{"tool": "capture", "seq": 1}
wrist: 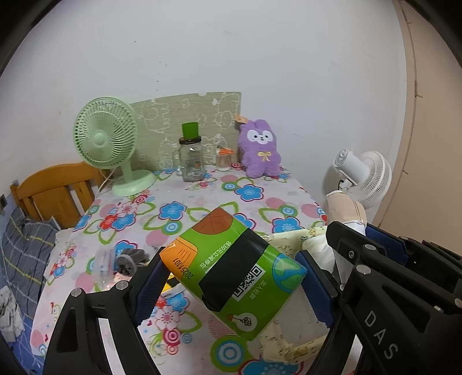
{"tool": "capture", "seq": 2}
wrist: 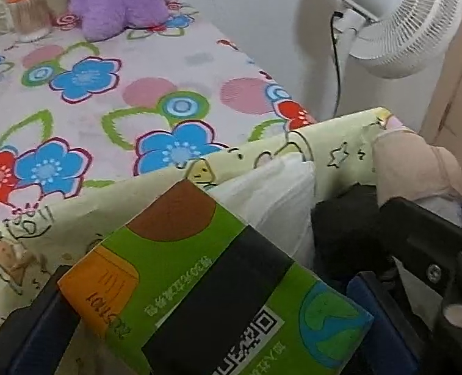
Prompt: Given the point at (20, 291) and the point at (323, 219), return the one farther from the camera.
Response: The point at (323, 219)

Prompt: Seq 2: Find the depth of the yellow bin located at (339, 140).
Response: About 7.0 in

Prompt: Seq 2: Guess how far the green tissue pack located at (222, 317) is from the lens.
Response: About 3.6 in

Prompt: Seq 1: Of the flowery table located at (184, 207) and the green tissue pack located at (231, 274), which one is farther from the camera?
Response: The flowery table

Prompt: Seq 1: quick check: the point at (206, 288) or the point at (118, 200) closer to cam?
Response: The point at (206, 288)

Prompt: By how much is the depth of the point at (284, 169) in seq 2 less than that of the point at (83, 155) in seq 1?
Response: 8.6 in

